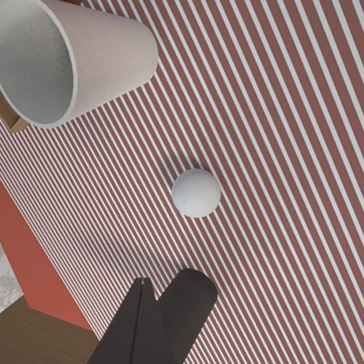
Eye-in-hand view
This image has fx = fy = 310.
How big is the sideways gap from the hand to the cup at 46,61, and which way? Answer in mm.
=> 77 millimetres to the left.
How big is the sideways gap from the hand to the ball at 196,193, and which way? Answer in mm.
=> 38 millimetres to the right.
How big is the sideways gap from the hand to the bottle at 186,310, and which way? Answer in mm.
=> 33 millimetres to the right.
How far forward until the jaws are level with the cup at 46,61? Answer in mm.
=> 83 millimetres.
How far to go forward till I'm level with the bottle at 186,310? Answer in mm.
=> 109 millimetres.
I want to point straight at the bottle at 186,310. In my camera view, up or down?
=> Down.
Compute the distance along the gripper's forward axis from the finger tips to the ball at 196,193. Answer in mm.
=> 81 millimetres.
